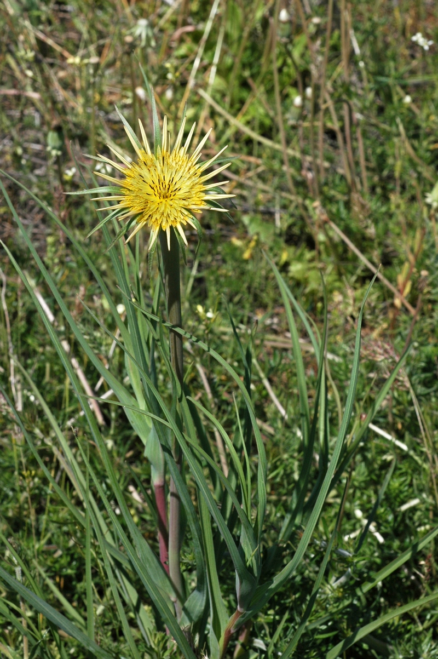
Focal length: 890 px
Q1. I'm curious how wide the slender twig near (72, 360) is. In centimeters, please. Digits only.
A1. 0.3

Q2. From end to end, how long is the slender twig near (72, 360) in centimeters? Digits only.
A2. 8.8

Q3. Where along the depth axis is the green grass blade near (323, 490), counting from the camera in centimeters? Digits only.
A3. 30.5

